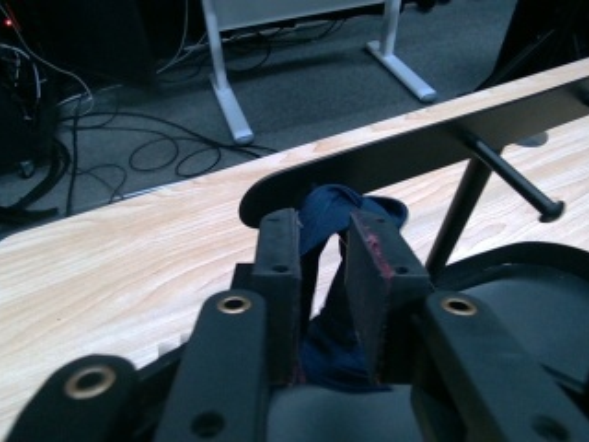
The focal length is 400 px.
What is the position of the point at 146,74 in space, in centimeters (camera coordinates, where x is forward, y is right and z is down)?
(136.2, -51.3, -50.5)

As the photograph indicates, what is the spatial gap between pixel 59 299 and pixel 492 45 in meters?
2.016

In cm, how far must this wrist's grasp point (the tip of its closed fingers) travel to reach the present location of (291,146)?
130.5

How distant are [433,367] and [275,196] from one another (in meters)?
0.058

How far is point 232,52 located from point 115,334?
68.69 inches

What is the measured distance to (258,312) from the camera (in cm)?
6.7

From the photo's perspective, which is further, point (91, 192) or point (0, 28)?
point (0, 28)

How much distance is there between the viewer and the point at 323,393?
0.881 feet

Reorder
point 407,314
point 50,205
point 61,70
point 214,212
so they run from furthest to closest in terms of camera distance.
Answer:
point 61,70 → point 50,205 → point 214,212 → point 407,314

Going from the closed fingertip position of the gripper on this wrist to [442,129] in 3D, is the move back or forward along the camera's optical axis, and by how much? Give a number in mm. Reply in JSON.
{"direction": "forward", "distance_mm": 27}

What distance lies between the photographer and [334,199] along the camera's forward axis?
10.8 cm

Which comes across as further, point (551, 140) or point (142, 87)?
point (142, 87)

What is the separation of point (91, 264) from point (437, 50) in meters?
1.830

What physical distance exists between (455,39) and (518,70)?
2.113 feet

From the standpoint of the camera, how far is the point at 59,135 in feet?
4.798

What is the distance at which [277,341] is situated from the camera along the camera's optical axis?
3.02 inches

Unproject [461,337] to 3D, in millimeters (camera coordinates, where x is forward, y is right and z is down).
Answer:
(61, 25, 18)

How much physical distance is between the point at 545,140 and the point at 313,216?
1.402 feet

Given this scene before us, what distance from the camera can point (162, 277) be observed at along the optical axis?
1.092ft

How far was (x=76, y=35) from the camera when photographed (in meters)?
1.422

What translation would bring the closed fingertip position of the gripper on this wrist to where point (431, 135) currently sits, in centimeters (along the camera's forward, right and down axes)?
(2.6, 4.1, -3.7)

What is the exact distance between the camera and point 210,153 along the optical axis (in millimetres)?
1378

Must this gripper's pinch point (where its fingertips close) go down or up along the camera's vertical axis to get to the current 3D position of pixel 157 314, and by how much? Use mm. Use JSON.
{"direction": "down", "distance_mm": 66}

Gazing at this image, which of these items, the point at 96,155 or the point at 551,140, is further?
the point at 96,155

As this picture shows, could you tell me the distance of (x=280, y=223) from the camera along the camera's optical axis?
94 millimetres

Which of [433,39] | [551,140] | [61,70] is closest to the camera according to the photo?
[551,140]

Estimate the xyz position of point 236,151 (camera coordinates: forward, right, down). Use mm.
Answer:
(1379, -202, -238)
